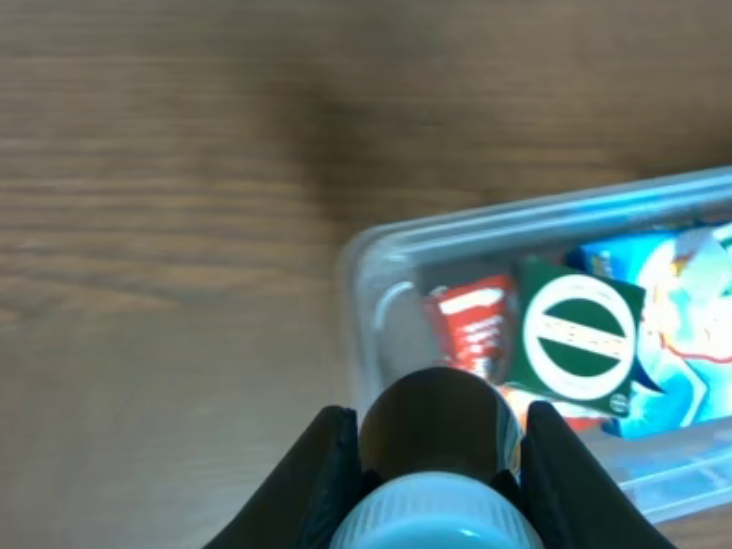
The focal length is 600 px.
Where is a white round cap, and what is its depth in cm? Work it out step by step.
Position in the image: (436, 512)
Endpoints: (349, 514), (521, 514)
Size in the image = 521 - 349 = 172 px
Real size ≈ 2.0 cm
Distance = focal length × real size / size in the image = 600 × 2.0 / 172 = 7.0 cm
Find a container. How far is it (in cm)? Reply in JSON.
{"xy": [690, 470], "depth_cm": 29.7}
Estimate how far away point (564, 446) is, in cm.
7.9
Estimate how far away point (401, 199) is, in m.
0.342
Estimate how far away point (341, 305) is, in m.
0.325
